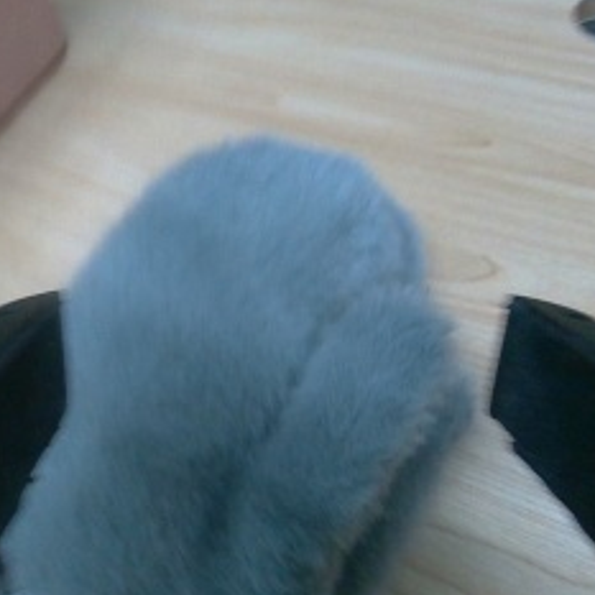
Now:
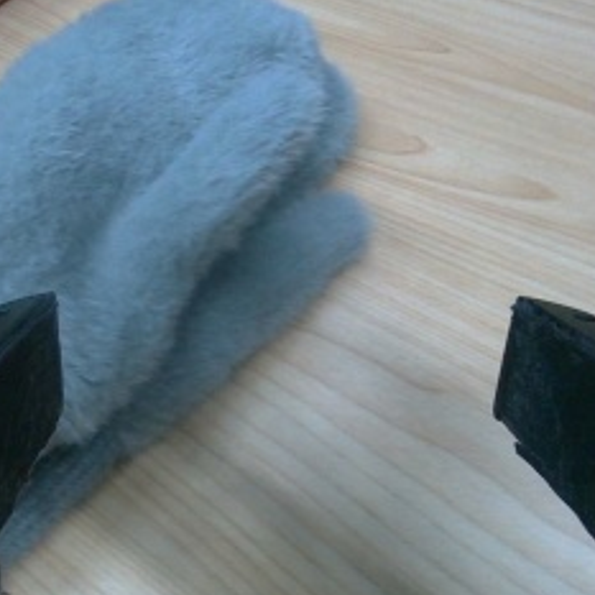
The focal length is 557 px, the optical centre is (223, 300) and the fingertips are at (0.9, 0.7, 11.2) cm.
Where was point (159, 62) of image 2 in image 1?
[235, 276]
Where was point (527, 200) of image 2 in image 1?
out of view
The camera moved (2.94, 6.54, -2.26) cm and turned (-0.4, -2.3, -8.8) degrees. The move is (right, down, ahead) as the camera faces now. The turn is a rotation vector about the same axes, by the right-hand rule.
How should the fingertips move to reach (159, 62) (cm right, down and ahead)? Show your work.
Same point in image 1: (235, 276)
Lens distortion: small
Corrected for the turn = (235, 276) rotated by (0.4, 2.3, 8.8) degrees = (261, 276)
Parallax in y = 276 − 62 = 214 px
Pixels from centre = 276 − 300 = -24 px
Depth = (focal length × move down − pixels from centre × move ahead) ÷ parallax = (557 × 6.54 − (-24) × (-2.26)) ÷ 214 = (3642.78 − 54.24) ÷ 214 = 3588.54 ÷ 214 = 16.8 cm
Right of the camera = (x − centre x) × depth ÷ focal length = (159 − 223) × 16.8 ÷ 557 = -1.9 cm
Down from the camera = (y − centre y) × depth ÷ focal length = (62 − 300) × 16.8 ÷ 557 = -7.2 cm
Offset = (right, down, depth) − fingertips = (-1.9, -7.2, 16.8) − (0.9, 0.7, 11.2) = (-2.8, -7.9, 5.6) cm
Between the fingers? no
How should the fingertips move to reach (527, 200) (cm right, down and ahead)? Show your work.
Same point in image 1: out of view, so can't triangulate
Depth ≈ 20.7 cm
Right of the camera = (x − centre x) × depth ÷ focal length = (527 − 223) × 20.7 ÷ 557 = 11.3 cm
Down from the camera = (y − centre y) × depth ÷ focal length = (200 − 300) × 20.7 ÷ 557 = -3.7 cm
Offset = (right, down, depth) − fingertips = (11.3, -3.7, 20.7) − (0.9, 0.7, 11.2) = (10.4, -4.4, 9.5) cm
Between the fingers? no
